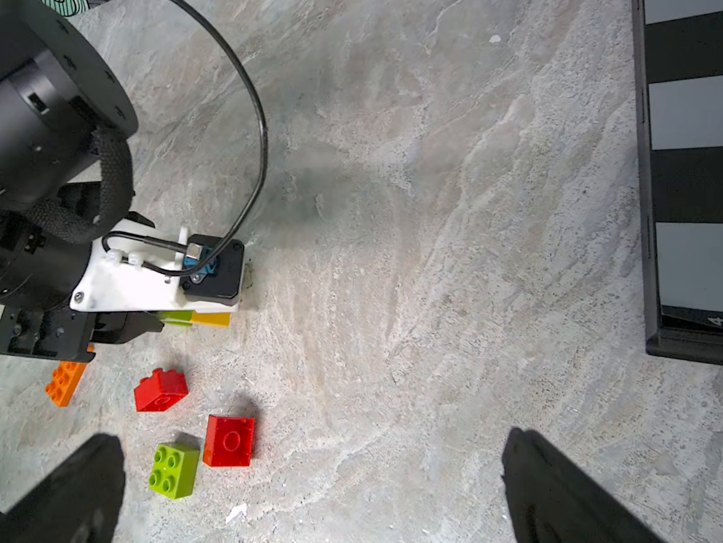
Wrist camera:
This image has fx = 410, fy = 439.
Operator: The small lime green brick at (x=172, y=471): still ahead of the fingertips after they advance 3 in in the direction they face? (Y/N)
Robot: Y.
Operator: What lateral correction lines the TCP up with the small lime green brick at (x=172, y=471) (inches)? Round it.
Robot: left by 4
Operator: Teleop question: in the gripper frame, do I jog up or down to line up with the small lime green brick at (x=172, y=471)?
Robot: down
